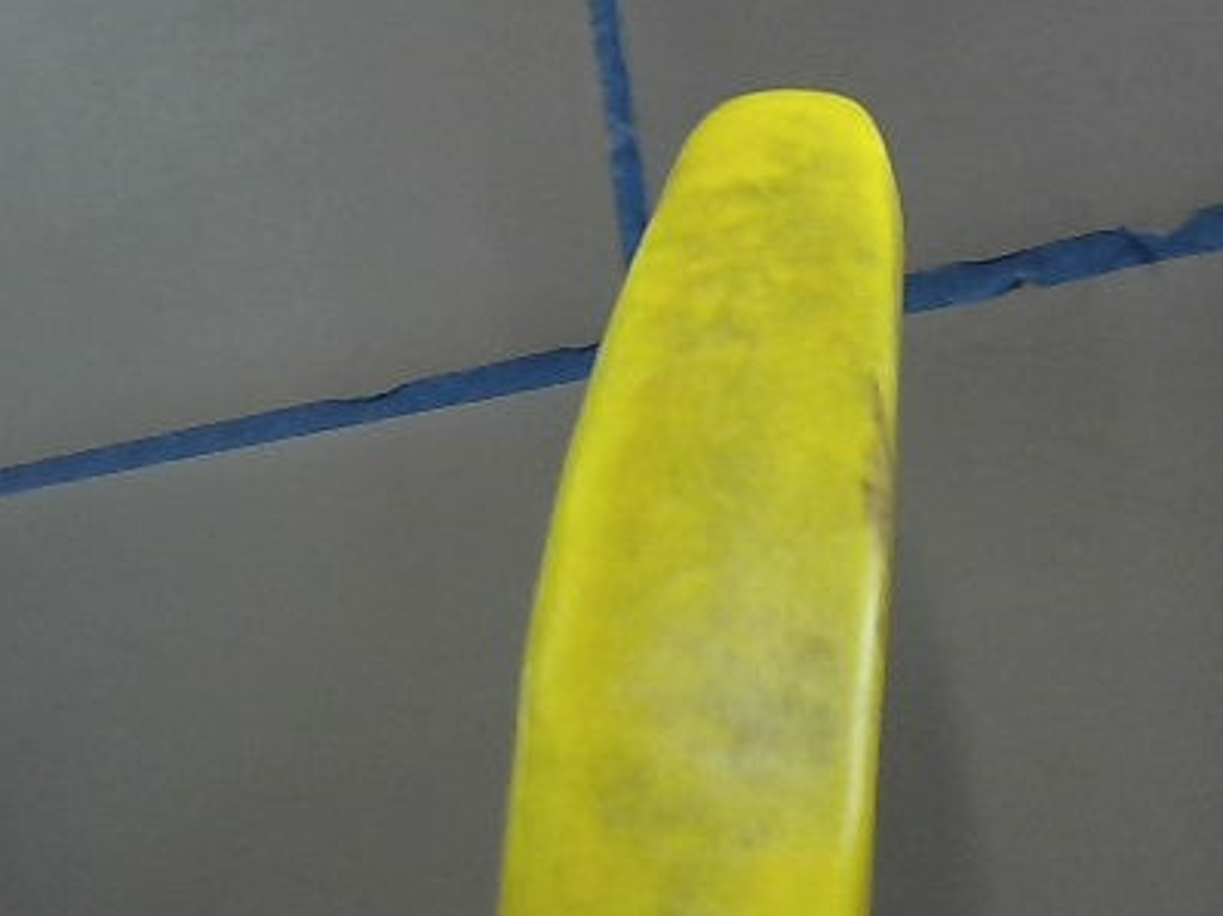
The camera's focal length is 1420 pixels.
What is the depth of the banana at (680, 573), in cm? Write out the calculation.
True size ≈ 3.3 cm
Opposite edges: (544, 565), (885, 587)
Apparent size = sqrt((885 - 544)^2 + (587 - 565)^2) = 342 px
Distance = focal length * true size / apparent size = 1420 * 3.3 / 342 = 13.7 cm
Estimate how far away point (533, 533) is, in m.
0.399
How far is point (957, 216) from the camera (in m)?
0.345
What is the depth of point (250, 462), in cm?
46.1
